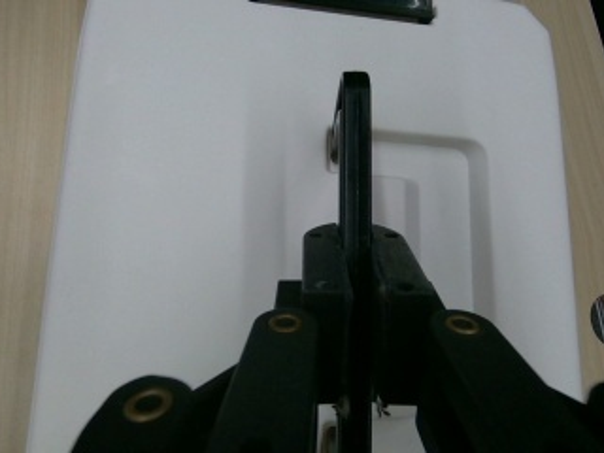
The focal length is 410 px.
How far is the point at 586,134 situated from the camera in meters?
0.424

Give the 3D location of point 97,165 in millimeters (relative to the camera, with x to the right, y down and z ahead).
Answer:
(-58, -17, 116)

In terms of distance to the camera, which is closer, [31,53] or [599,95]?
[31,53]

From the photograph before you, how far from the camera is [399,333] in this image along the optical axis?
7.2 cm

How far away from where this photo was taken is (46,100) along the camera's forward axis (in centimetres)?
32.1

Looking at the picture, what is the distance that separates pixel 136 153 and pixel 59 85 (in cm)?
26.8

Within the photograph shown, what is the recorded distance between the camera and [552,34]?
0.447 metres

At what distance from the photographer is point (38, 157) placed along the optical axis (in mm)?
310

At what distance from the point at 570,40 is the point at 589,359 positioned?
34.2 cm

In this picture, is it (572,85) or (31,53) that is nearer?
(31,53)

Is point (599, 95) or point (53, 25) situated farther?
point (599, 95)

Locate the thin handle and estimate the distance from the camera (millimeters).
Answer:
[355, 142], 80 millimeters

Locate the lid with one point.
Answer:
[193,189]

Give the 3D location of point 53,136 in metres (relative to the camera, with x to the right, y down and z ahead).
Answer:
(-0.190, -0.069, 0.316)

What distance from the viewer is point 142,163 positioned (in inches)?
4.63

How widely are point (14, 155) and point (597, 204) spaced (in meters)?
0.524

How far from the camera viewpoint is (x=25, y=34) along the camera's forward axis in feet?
1.083

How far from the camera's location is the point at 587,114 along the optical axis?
431 millimetres

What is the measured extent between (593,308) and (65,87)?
1.654 feet
